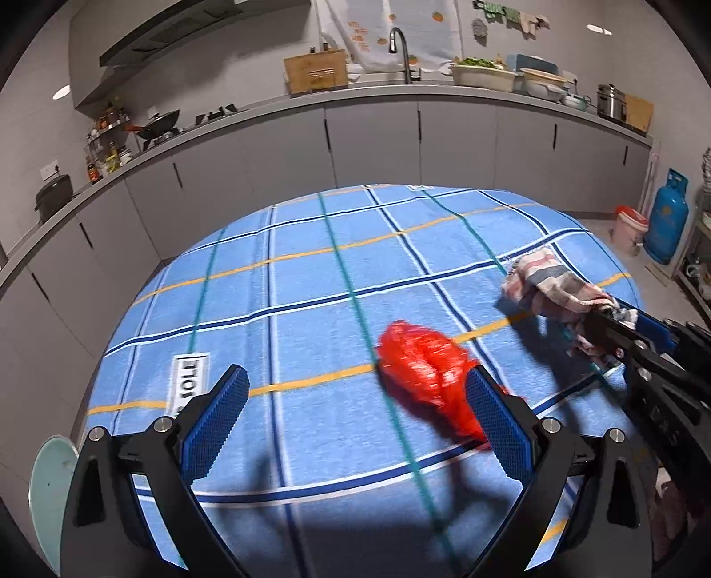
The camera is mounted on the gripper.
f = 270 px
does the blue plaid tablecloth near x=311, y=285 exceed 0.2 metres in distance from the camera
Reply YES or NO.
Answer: YES
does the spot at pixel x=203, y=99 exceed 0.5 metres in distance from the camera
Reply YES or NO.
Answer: YES
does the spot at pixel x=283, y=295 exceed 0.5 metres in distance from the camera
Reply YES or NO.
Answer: NO
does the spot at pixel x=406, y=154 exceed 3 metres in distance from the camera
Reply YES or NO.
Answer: NO
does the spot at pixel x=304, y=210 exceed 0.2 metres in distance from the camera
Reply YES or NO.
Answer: YES
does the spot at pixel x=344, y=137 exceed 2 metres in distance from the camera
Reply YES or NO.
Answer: NO
